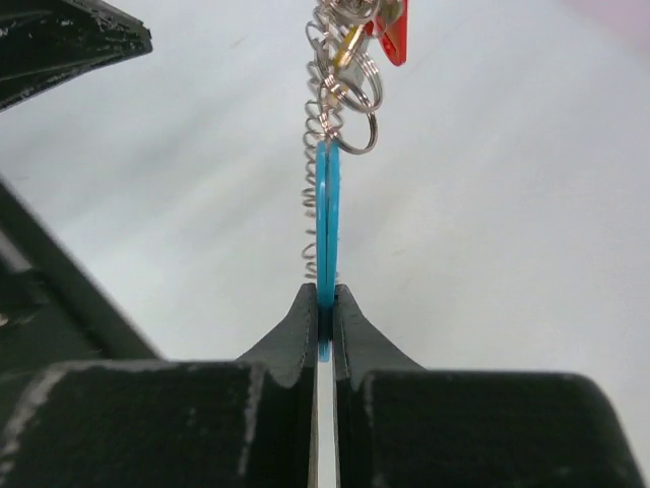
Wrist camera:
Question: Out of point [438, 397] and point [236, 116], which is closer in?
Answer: point [438, 397]

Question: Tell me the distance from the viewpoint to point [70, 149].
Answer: 44.0 cm

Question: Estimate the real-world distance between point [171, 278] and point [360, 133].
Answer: 27.5 cm

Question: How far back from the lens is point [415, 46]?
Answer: 53.9 cm

